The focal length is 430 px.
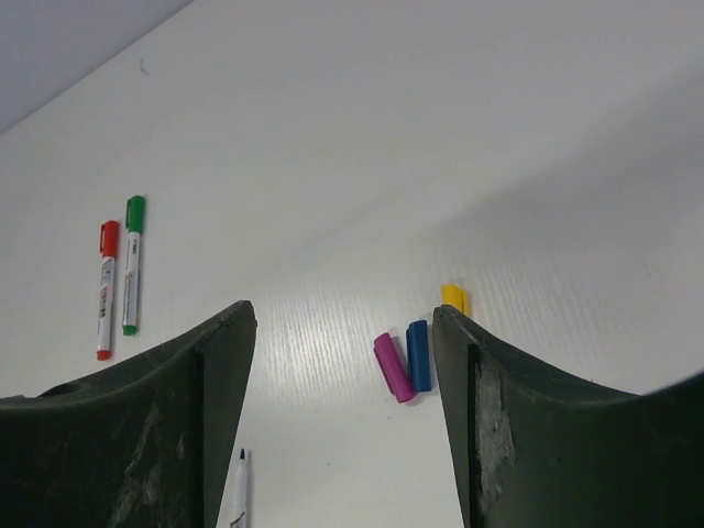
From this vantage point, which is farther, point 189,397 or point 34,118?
point 34,118

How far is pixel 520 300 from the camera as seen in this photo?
0.25 meters

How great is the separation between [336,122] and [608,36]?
19.8 cm

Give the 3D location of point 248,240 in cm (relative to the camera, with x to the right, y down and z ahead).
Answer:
(-9.2, -1.7, 35.4)

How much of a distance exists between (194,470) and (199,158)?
366 millimetres

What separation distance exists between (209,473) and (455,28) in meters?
0.34

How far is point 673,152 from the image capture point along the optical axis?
238mm

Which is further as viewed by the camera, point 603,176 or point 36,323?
point 36,323

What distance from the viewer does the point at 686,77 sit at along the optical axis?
0.811ft

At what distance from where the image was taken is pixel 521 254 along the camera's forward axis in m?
0.26

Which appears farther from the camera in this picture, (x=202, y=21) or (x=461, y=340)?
(x=202, y=21)

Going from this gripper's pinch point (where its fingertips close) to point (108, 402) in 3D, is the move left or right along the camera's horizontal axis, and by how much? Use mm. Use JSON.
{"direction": "left", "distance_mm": 37}

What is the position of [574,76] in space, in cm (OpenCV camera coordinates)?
(13.8, -11.9, 27.6)

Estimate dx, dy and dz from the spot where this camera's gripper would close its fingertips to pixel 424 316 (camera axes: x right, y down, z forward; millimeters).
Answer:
(43, 18, 122)

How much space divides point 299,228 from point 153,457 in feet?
0.87

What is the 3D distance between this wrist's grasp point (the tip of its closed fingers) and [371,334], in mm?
138

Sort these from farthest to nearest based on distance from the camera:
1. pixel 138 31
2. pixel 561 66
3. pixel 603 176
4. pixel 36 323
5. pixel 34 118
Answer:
1. pixel 34 118
2. pixel 138 31
3. pixel 36 323
4. pixel 561 66
5. pixel 603 176

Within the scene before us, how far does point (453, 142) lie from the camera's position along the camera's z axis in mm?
300

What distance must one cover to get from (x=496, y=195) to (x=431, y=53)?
0.442 ft

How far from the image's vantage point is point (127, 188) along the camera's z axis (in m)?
0.45

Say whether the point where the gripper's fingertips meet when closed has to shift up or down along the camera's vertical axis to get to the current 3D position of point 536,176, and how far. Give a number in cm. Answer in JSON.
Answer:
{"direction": "up", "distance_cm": 6.9}

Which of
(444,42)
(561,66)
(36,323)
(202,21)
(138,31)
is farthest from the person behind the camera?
(138,31)

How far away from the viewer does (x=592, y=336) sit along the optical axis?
0.23 meters

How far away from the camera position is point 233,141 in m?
0.40

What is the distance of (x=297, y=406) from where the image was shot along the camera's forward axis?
0.29 m

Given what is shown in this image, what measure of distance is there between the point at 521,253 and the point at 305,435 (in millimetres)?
179

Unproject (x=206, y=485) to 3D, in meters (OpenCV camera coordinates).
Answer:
(-0.037, 0.055, 0.104)
